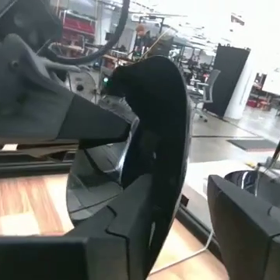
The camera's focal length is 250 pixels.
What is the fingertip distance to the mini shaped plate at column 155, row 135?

3.3 cm

